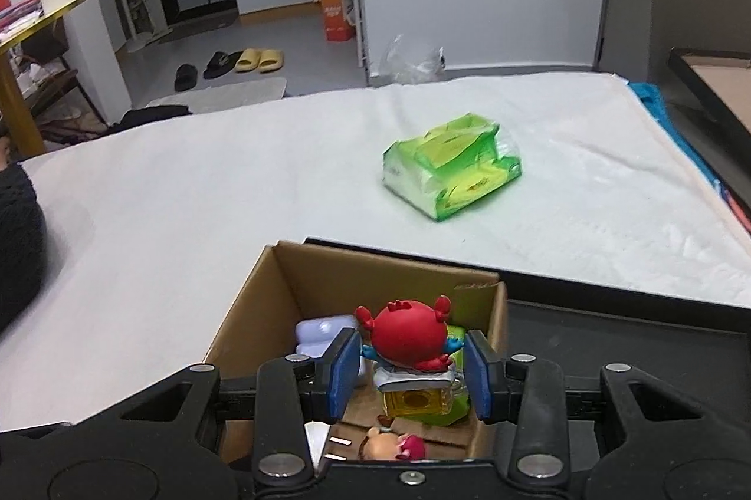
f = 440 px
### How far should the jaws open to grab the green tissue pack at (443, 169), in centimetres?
Roughly 8.5 centimetres.

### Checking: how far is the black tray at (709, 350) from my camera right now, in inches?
Roughly 11.4 inches.

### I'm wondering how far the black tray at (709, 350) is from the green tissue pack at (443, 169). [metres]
Roughly 0.301 metres.

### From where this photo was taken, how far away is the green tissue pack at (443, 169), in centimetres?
Roughly 43.2 centimetres.

